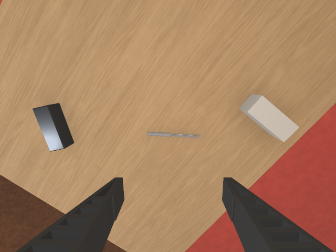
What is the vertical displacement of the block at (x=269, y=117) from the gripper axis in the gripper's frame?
Offset is 23 mm up.
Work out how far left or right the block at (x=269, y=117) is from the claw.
Roughly 148 mm right.
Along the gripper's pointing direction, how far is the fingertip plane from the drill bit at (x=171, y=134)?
Something like 189 mm.
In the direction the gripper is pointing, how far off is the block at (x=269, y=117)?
Approx. 157 mm.
